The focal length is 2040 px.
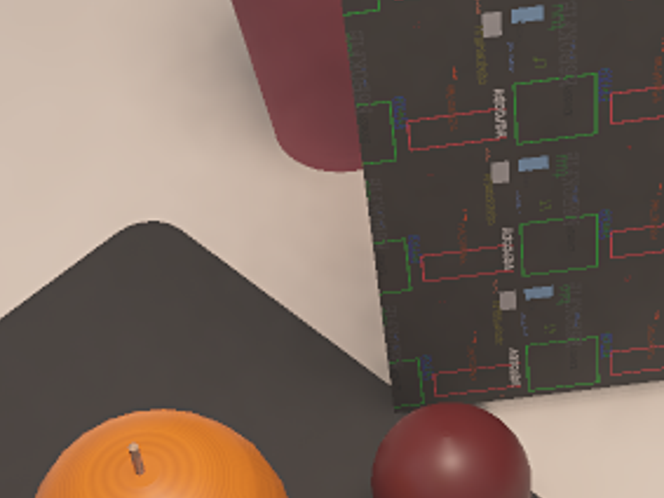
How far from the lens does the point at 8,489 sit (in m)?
0.589

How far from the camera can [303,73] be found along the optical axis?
628 millimetres

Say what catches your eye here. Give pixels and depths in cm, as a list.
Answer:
- ball (451, 482): 52.8 cm
- box (529, 92): 50.3 cm

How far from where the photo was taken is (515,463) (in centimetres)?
53.6

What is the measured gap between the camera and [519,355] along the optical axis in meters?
0.577

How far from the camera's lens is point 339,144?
65.3 centimetres

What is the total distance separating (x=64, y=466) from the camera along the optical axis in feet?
1.699

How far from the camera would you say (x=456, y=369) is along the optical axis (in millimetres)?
580

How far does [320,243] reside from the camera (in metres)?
0.645
